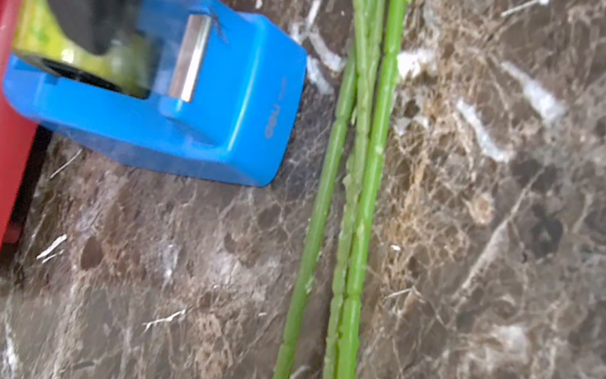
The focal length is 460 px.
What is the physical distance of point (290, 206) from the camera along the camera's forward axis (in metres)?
0.169

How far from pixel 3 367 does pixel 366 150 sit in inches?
9.27

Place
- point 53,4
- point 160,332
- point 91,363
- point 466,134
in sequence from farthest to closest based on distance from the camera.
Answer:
point 91,363 → point 160,332 → point 466,134 → point 53,4

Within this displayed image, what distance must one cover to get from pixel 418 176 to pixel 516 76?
3.8 cm

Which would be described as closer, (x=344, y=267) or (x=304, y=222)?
(x=344, y=267)

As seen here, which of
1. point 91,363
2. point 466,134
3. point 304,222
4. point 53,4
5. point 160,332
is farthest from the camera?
point 91,363

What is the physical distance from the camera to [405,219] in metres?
0.143

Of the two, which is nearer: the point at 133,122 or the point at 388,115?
the point at 388,115

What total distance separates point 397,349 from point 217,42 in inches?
4.14

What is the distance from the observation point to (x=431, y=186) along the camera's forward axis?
0.463 ft

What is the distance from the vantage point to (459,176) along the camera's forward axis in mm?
137

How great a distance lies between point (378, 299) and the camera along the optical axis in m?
0.141

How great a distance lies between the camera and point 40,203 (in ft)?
0.867

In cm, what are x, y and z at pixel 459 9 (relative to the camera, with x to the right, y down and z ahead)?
(5.0, -5.2, 15.1)

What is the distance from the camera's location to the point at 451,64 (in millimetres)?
148

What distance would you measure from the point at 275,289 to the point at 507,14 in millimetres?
111

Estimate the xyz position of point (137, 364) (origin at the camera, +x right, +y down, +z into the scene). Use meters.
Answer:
(-0.070, 0.071, 0.194)

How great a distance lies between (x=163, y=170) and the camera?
207 mm

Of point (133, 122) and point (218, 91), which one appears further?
point (133, 122)

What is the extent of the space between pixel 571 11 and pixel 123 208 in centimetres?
19.2

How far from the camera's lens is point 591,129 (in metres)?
0.120

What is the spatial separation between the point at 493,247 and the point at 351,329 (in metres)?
0.046

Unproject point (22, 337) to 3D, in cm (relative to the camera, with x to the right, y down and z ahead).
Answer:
(-14.8, 7.5, 24.7)
